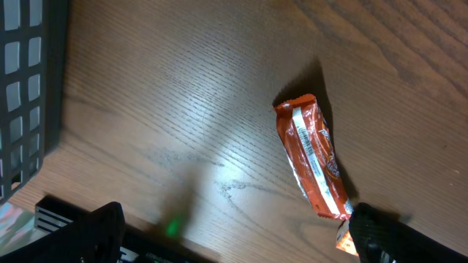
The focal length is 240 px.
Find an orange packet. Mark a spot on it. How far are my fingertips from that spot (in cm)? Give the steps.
Where the fingertips would meet: at (233, 215), depth ≈ 9.5 cm
Orange packet: at (301, 125), depth ≈ 23.4 cm
Forward = object depth - fingertip depth = 23.4 - 9.5 = 13.9 cm
Right of the fingertips ≈ 6.6 cm
Down from the fingertips ≈ -4.0 cm
Total distance = √(forward² + right² + down²) = √(13.9² + 6.6² + (-4.0)²) = 15.9 cm
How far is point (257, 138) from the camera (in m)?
0.279
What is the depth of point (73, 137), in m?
0.316
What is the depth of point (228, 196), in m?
0.326
